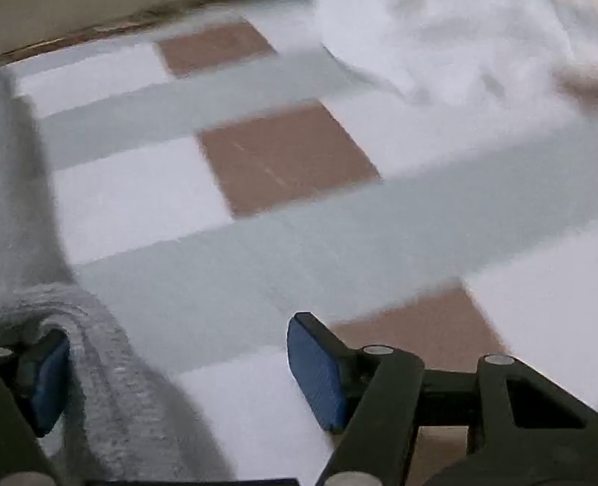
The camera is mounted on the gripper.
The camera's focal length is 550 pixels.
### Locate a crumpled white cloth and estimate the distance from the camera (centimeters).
401,15, 33 cm

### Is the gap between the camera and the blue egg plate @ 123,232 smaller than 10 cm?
This image doesn't seem to have a blue egg plate in it.

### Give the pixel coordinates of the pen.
I don't see the pen anywhere in the frame.

